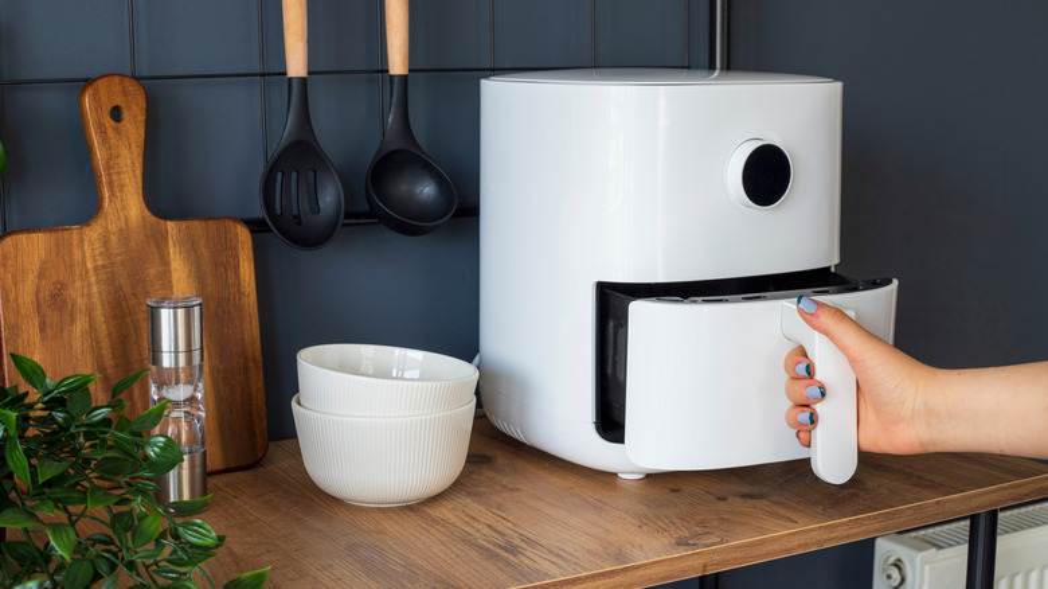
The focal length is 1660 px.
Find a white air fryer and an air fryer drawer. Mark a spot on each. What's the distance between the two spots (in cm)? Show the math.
White air fryer: at (665, 266), depth: about 127.4 cm
Air fryer drawer: at (699, 334), depth: about 123.9 cm
Gap across the image: about 5.5 cm
Depth gap = 127.4 - 123.9 = 3.5 cm
Distance = sqrt(gap across the image^2 + depth gap^2) = sqrt(5.5^2 + 3.5^2) = 6.5 cm
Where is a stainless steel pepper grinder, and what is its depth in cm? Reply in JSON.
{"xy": [179, 391], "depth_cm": 126.4}
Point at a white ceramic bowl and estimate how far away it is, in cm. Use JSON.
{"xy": [383, 453], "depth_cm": 125.3}
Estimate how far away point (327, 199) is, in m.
1.404
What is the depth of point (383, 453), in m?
1.253
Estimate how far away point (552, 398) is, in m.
1.332
